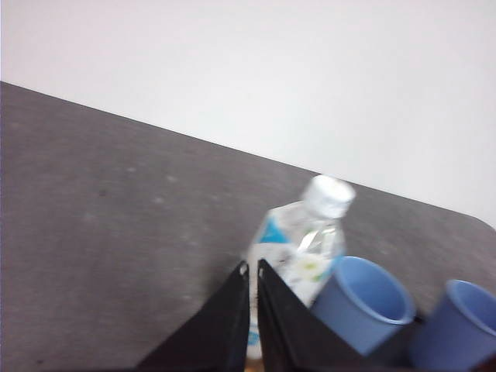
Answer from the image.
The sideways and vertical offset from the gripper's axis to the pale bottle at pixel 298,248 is 31 mm right and 57 mm down.
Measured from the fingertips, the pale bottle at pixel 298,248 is 131 mm away.
